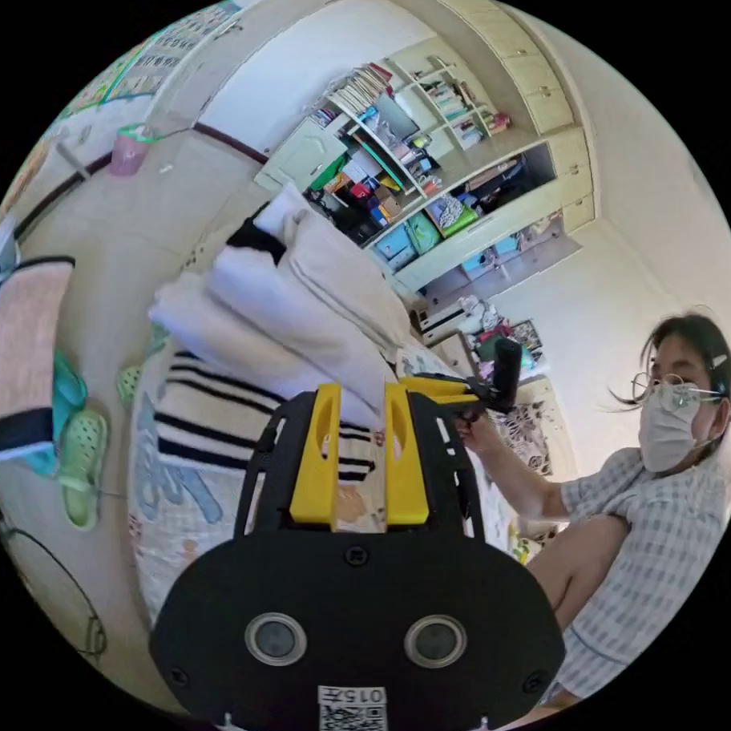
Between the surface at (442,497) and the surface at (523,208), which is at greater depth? The surface at (523,208).
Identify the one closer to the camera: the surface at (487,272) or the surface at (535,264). The surface at (535,264).
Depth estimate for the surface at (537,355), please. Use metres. Approx. 2.16 m.
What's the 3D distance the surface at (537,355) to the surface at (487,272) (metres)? Approx. 1.42 m.
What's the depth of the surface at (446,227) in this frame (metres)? Approx. 2.19 m.
